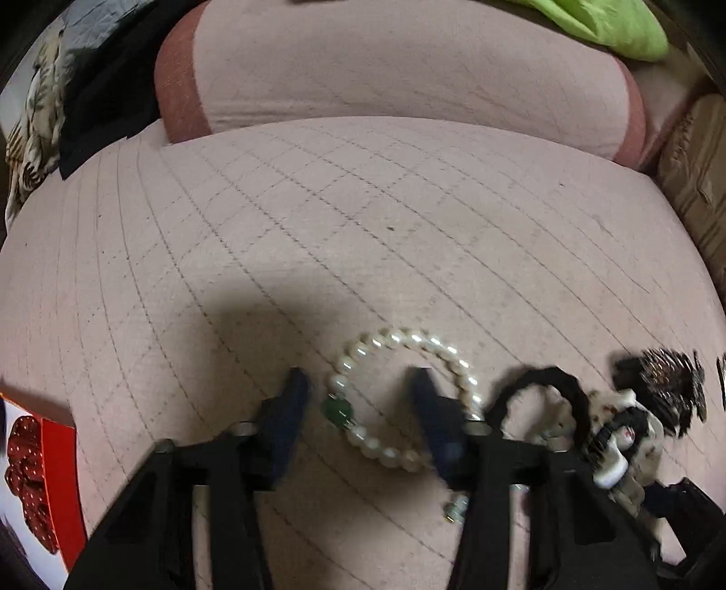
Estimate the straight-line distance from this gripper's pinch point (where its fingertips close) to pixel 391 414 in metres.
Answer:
0.024

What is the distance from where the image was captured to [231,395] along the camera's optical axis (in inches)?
4.96

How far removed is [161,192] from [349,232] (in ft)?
0.661

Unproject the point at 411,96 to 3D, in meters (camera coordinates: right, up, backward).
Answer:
(0.057, 0.234, -0.248)

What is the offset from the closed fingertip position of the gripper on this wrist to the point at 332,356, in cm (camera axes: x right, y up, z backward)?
(-1.4, 0.8, -0.7)

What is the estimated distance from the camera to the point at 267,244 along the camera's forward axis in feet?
0.557

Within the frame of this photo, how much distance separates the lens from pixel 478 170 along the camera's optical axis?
0.716 feet

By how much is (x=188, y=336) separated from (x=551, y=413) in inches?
8.38

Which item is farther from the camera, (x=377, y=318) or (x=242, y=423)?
(x=377, y=318)

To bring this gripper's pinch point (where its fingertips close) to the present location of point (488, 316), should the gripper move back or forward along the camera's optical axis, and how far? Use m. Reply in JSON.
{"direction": "forward", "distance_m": 0.019}

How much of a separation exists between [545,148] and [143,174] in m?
0.510

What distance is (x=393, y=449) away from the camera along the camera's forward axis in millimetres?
117

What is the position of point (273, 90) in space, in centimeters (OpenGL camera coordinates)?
(-9.9, 24.2, -23.6)

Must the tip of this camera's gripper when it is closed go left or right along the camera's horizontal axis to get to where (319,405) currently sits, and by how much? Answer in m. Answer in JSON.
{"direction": "left", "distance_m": 0.020}

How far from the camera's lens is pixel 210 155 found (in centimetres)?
23.3

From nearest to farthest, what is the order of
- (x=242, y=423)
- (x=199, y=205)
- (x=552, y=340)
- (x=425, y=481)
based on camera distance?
1. (x=242, y=423)
2. (x=425, y=481)
3. (x=552, y=340)
4. (x=199, y=205)

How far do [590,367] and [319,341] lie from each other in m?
0.173

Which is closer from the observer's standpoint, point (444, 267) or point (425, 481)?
point (425, 481)

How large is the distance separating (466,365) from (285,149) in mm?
238

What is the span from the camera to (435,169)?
0.214m

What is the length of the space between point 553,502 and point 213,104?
417 mm

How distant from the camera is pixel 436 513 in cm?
10.1

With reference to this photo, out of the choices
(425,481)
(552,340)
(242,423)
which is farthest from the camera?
(552,340)

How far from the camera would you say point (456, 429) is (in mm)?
81

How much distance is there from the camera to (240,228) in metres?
0.177

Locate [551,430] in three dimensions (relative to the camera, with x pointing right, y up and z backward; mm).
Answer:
(105, -70, -116)

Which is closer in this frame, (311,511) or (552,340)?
(311,511)
